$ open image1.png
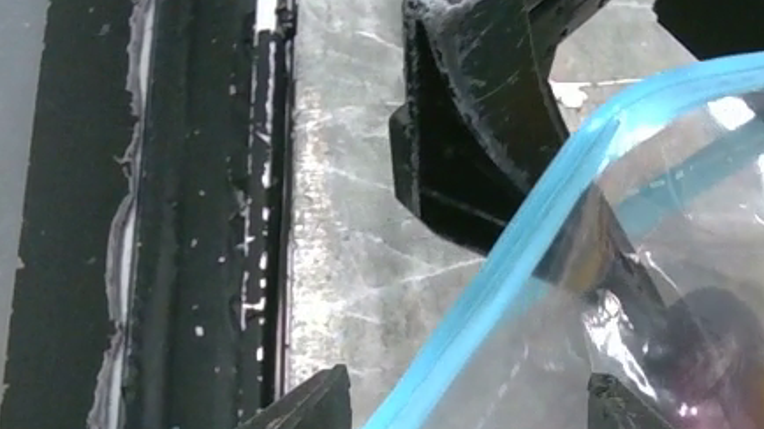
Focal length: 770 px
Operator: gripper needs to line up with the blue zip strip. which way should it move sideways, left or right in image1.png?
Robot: Right.
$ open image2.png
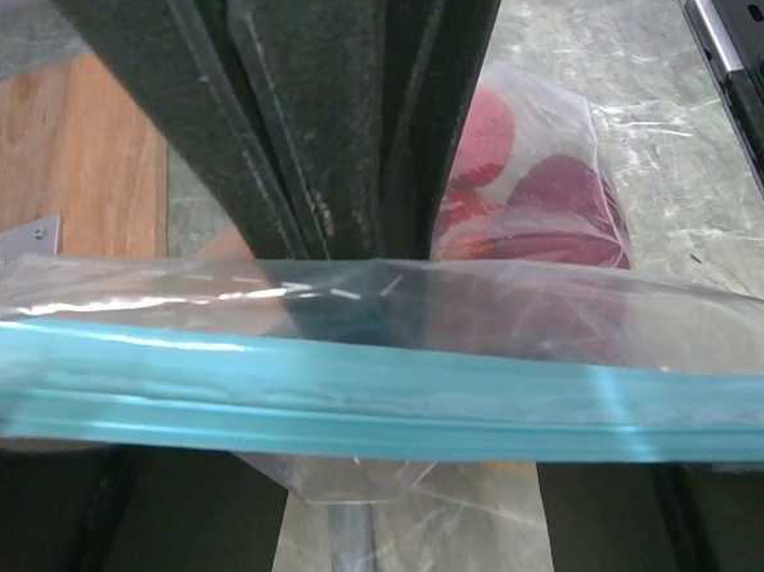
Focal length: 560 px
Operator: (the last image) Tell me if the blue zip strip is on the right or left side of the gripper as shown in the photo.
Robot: Left.
